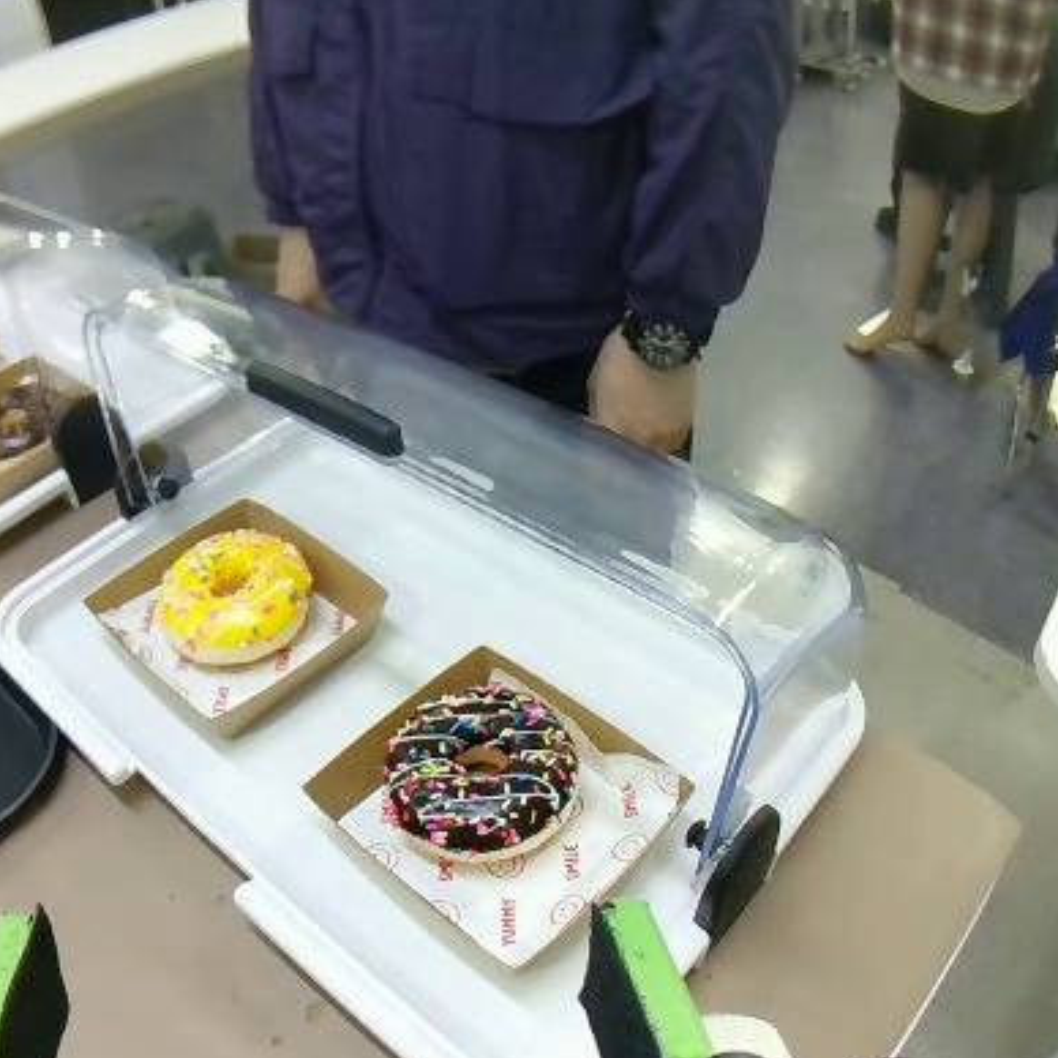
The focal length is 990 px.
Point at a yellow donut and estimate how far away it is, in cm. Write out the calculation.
Position in the image: (235, 598)
Edge pixels: (162, 597), (309, 597)
Span in pixels = 309 − 162 = 147 px
Actual span ≈ 8.8 cm
Distance = focal length × actual span ÷ span in pixels = 990 × 8.8 ÷ 147 = 59.3 cm
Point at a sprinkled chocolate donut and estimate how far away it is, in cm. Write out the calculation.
Position in the image: (484, 762)
Edge pixels: (389, 797), (574, 751)
Span in pixels = √((574 − 389)² + (797 − 751)²) = 191 px
Actual span ≈ 9.1 cm
Distance = focal length × actual span ÷ span in pixels = 990 × 9.1 ÷ 191 = 47.2 cm
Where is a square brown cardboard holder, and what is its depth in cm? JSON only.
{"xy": [344, 584], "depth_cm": 58.2}
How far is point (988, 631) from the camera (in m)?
1.67
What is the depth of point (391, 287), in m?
0.78
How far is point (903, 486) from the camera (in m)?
2.00
